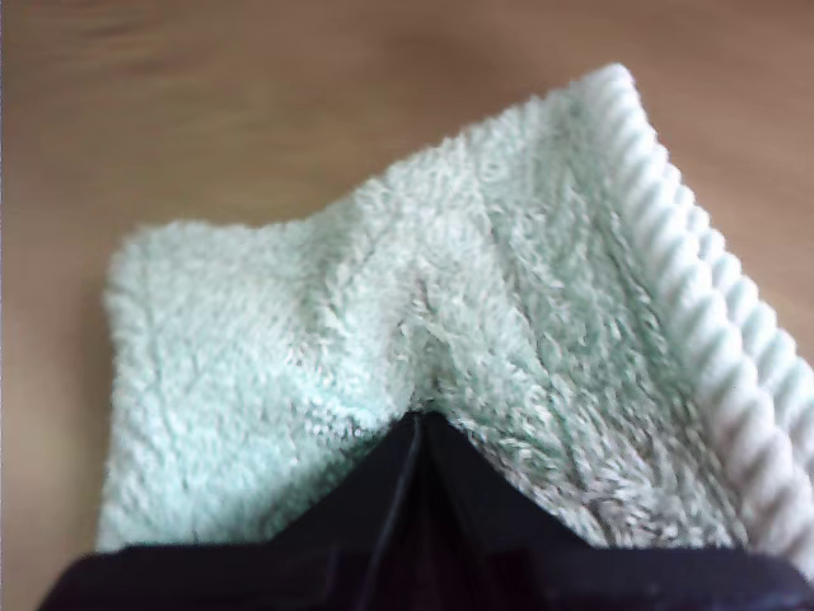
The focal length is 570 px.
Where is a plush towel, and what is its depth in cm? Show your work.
Pixel: (529, 280)
Edges: (107, 298), (775, 322)
Span in the image = √((775 - 107)² + (322 - 298)²) = 668 px
Real span ≈ 14.7 cm
Depth = focal length · real span / span in the image = 570 · 14.7 / 668 = 12.5 cm
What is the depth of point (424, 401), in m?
0.128
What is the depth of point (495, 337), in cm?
12.8
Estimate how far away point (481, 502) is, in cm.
8.9
